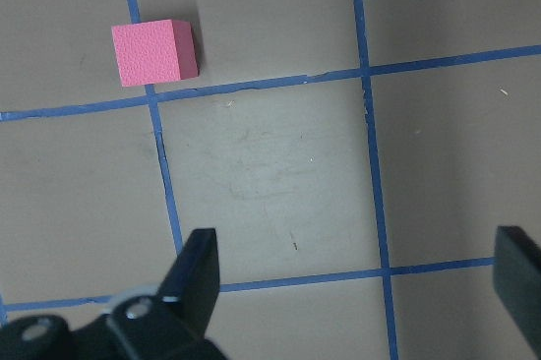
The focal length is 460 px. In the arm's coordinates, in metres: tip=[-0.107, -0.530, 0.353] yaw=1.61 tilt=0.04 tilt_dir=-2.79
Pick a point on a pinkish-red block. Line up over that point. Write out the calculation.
Pinkish-red block: at (153, 52)
Where the gripper would land: (344, 104)
Gap right in the image ≈ -0.184 m
Gap up in the image ≈ 0.060 m
Image right, in the arm's axes = (cos(yaw), sin(yaw)) = (cos(1.61), sin(1.61)) = (-0.039, 0.999)
Image up, in the arm's axes = (-sin(yaw), cos(yaw)) = (-0.999, -0.039)
Move = gap right × image right + gap up × image up = -0.184 × (-0.039, 0.999) + 0.060 × (-0.999, -0.039) = (-0.053, -0.186) m
Goal = tip + move = (-0.107, -0.530) + (-0.053, -0.186) = (-0.160, -0.716) m
Distance to move = √((-0.053)² + (-0.186)²) = 0.193 m
Lined up to begin with (within 0.02 m)? 0.193 ≥ 0.02, so no
